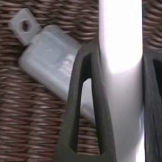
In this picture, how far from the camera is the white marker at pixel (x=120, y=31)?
15.9 centimeters

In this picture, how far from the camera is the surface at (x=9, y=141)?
21.0 centimeters

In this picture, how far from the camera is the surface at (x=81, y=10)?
23.8 centimeters

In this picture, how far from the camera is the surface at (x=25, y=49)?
22.3 centimeters

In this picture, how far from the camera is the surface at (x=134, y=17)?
16.0 centimeters

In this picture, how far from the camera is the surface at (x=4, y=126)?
21.1 centimeters

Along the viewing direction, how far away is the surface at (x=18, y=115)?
21.8 centimeters

